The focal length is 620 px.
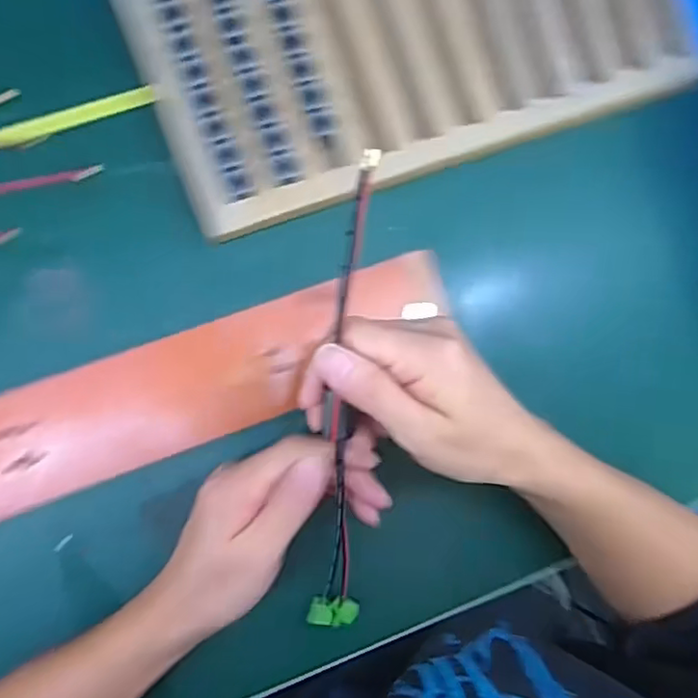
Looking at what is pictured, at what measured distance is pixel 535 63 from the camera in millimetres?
434

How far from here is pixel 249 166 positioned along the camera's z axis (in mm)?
400

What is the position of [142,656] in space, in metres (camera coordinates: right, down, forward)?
(-0.117, 0.174, 0.336)

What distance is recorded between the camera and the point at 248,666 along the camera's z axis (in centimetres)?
40.4

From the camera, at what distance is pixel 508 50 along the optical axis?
0.433 m

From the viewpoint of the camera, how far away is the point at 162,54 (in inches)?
15.66

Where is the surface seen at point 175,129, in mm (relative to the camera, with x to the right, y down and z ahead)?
(-107, -133, 396)

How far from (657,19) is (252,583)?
0.458 metres

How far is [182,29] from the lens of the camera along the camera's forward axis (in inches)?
15.66

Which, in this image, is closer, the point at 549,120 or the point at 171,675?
the point at 171,675

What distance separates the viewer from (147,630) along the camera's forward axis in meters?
0.335

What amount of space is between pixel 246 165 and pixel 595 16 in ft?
0.856

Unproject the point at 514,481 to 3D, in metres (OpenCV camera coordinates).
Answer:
(0.090, 0.073, 0.333)

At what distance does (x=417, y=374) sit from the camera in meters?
0.306

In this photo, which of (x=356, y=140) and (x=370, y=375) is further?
(x=356, y=140)

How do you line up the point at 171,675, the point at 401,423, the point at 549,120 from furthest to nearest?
the point at 549,120 → the point at 171,675 → the point at 401,423

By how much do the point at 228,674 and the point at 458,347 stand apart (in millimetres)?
273

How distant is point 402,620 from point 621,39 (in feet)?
1.413

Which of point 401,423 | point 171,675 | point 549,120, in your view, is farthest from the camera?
point 549,120

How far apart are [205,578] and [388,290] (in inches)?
8.58

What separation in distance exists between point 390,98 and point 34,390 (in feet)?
0.959

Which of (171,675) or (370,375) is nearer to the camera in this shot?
(370,375)

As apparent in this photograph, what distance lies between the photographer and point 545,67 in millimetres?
435
